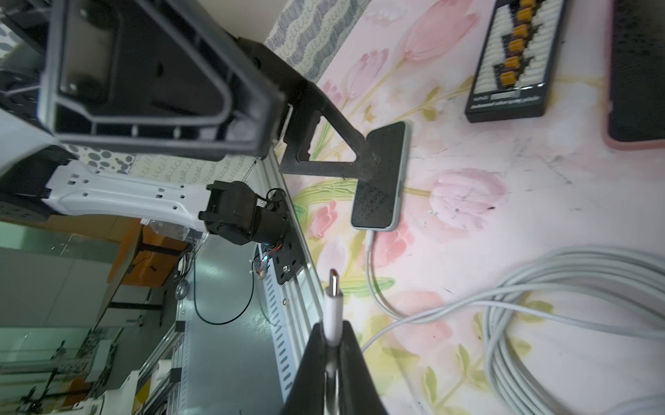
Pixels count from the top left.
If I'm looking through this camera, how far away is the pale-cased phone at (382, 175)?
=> around 328 mm
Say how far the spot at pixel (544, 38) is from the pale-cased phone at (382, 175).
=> around 205 mm
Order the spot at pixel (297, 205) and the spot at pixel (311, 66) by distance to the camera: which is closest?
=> the spot at pixel (297, 205)
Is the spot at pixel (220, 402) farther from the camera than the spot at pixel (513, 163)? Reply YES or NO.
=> YES
